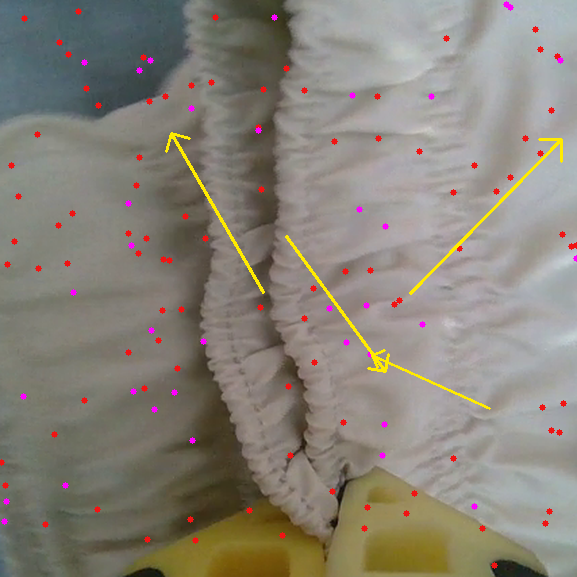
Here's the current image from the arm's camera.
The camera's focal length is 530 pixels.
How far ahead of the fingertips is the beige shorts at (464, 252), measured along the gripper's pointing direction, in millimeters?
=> 50 millimetres
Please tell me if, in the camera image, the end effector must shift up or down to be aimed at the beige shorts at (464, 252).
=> up
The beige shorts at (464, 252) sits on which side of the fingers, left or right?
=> right
